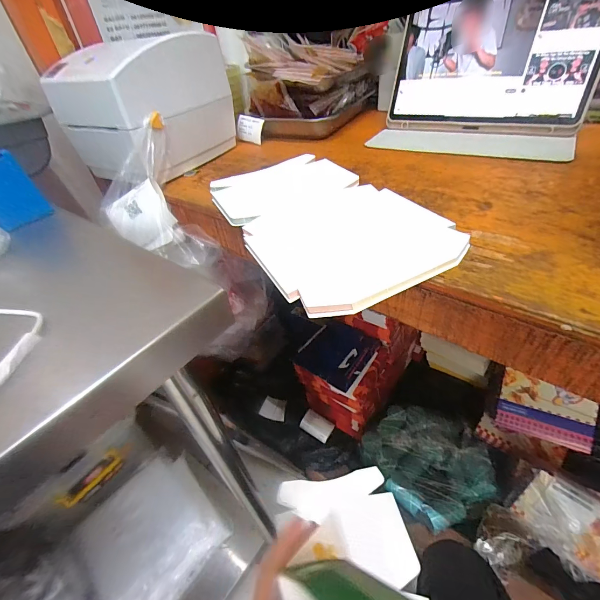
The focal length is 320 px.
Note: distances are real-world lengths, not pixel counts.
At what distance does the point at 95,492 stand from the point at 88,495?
0.012 m

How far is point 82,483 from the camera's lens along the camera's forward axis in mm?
668

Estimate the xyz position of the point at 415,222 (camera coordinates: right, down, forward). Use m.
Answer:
(0.118, -0.079, 0.330)

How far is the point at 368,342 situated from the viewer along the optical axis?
32.40 inches

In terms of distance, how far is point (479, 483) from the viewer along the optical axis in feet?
2.273

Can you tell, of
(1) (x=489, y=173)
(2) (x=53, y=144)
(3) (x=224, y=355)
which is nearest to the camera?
(1) (x=489, y=173)

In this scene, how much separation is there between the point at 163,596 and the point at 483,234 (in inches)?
34.28

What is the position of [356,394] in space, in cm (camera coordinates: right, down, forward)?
(12.7, 21.3, 73.2)

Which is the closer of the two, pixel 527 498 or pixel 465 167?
pixel 465 167

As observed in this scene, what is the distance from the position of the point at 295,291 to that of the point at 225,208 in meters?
0.196

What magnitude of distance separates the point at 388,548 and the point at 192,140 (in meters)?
0.667

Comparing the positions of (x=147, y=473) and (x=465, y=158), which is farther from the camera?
(x=147, y=473)

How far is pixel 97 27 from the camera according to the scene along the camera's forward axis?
21.53 inches

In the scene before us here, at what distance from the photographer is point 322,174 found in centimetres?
44.9

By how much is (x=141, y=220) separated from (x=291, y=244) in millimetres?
258

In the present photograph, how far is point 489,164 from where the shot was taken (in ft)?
1.412

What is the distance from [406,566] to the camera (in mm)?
420

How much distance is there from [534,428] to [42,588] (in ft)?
3.340

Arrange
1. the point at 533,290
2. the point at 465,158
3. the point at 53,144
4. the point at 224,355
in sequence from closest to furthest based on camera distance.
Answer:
the point at 533,290 → the point at 465,158 → the point at 224,355 → the point at 53,144

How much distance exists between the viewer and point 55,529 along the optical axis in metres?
0.629

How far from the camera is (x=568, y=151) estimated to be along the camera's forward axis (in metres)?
0.429

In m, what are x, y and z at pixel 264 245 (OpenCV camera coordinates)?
(-0.036, -0.055, 0.329)
